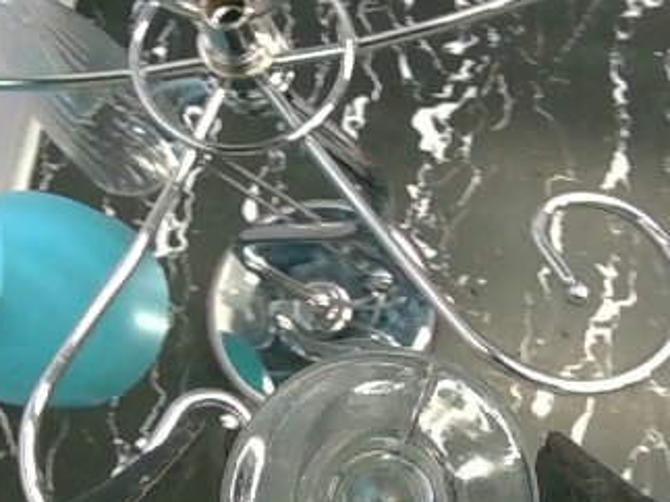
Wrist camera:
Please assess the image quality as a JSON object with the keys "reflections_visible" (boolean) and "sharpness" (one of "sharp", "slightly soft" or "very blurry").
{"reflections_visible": true, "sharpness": "slightly soft"}

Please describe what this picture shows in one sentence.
The picture shows a curved metal wire rack with clear glassware and a rounded turquoise object around it, above a dark, shiny, streaked surface.

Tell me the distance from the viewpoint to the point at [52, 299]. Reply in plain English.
I'd estimate 10.3in.

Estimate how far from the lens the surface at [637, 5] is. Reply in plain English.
Maybe 22.3in.

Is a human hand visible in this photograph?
No, a human hand is not visible.

